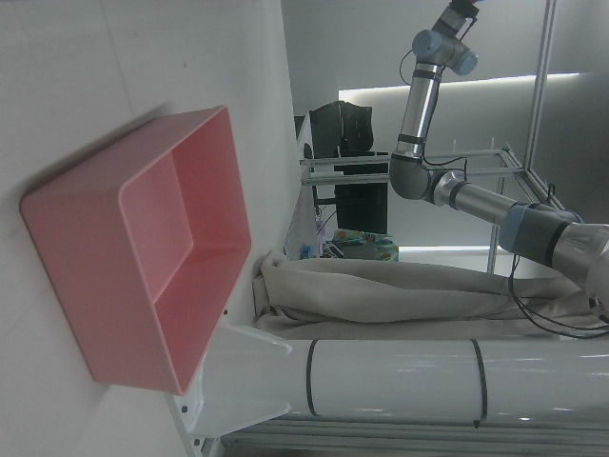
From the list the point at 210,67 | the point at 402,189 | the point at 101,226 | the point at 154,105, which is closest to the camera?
the point at 101,226

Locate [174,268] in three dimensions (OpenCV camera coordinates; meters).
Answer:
(-0.198, 0.060, 0.663)

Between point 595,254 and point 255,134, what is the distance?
81.3cm

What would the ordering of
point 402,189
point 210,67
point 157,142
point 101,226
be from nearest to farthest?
point 101,226
point 157,142
point 210,67
point 402,189

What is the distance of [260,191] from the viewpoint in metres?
1.189

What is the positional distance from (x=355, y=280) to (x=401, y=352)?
14.01 inches

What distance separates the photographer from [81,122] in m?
0.465

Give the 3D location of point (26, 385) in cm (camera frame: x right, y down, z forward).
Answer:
(-23.8, 13.4, 37.2)

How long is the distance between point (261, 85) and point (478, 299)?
0.825 meters

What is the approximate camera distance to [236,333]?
0.720 m

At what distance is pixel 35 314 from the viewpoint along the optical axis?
1.266 feet

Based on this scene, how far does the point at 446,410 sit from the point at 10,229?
60.5 centimetres

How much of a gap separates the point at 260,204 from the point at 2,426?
0.872 m

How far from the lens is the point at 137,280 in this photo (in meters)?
0.385

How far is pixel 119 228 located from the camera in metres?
0.366

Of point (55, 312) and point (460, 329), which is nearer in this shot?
point (55, 312)

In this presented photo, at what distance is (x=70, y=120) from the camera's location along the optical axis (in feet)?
1.471

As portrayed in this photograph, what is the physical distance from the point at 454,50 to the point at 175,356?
105.0cm

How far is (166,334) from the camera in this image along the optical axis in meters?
0.547

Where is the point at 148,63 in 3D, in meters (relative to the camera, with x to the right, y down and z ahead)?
(-0.218, -0.228, 0.607)

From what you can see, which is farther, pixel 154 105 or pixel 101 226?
pixel 154 105

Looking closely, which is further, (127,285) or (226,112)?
(226,112)

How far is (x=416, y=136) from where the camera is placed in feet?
3.946
